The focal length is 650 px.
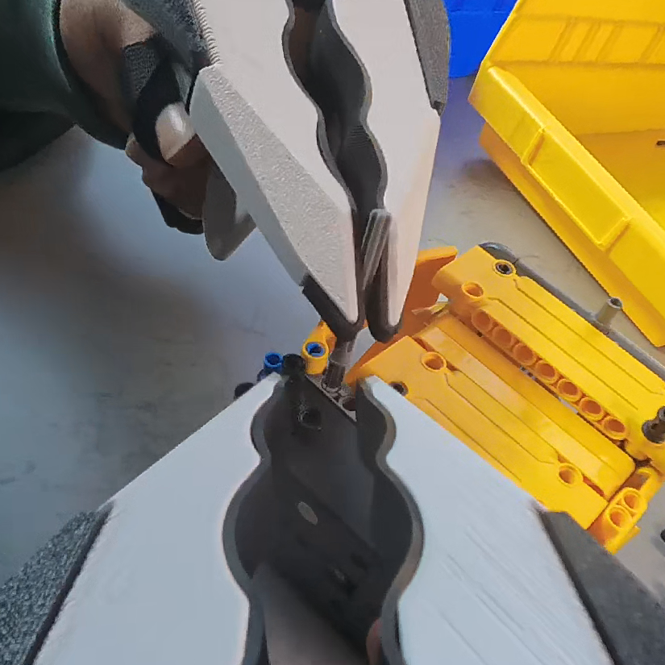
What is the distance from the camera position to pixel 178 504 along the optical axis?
0.304 feet

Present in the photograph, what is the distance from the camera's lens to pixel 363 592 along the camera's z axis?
172mm

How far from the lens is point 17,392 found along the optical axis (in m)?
0.23

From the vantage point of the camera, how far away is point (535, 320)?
19.4 centimetres

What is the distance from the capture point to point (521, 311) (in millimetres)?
195

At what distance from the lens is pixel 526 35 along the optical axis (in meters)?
0.43

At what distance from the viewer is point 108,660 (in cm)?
6.7

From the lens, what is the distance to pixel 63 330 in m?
0.26
